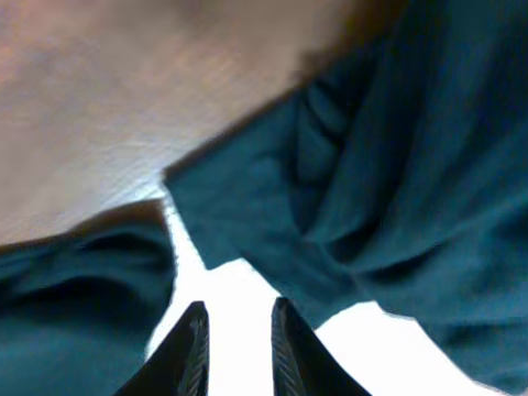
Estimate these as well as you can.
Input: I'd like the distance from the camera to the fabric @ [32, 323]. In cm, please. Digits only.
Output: 19.6
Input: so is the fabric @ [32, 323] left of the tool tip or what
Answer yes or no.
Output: yes
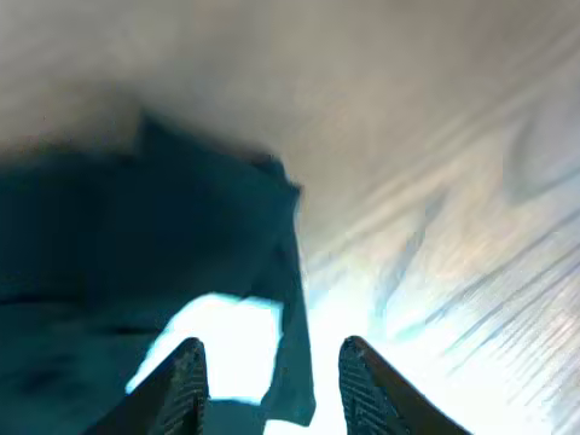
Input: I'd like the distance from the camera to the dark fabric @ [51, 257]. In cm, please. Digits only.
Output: 22.9
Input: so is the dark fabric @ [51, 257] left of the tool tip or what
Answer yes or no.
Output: yes
